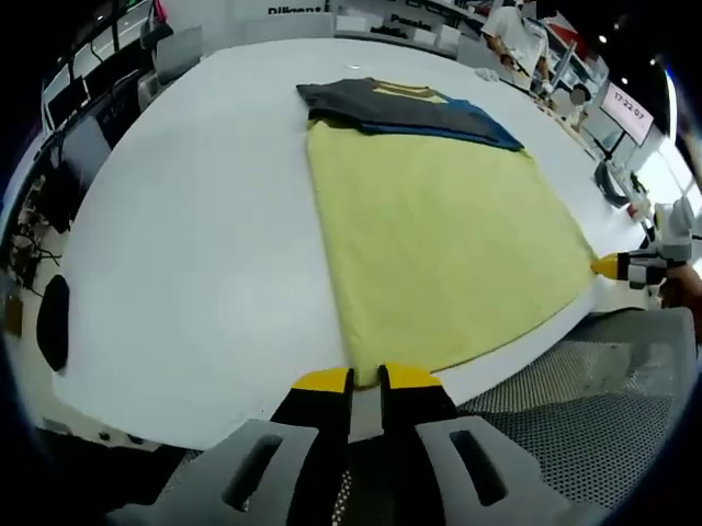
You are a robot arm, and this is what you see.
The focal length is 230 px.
What's the length of the vector from the yellow cloth at (439, 241) to the table at (187, 252) (m)? Reply in plain English.
I get 0.193 m.

what is the distance from camera to the folded dark shirt at (406, 107) minus the distance to the table at (187, 252)
Use m. Reply in plain English.
By about 0.135 m.

Next: the point at (445, 203) or the point at (273, 403), which is closer to the camera? Reply in plain English.
the point at (273, 403)

How far into the scene is the yellow cloth at (439, 241), counting from the camera (m)? Reply in plain English.
I'd say 0.173 m.

Find the depth of the point at (250, 156). Use m. Reply in plain English.
Its depth is about 0.192 m.

Camera-to-point at (391, 293) range (m)? Reply in plain English.
Roughly 0.148 m.

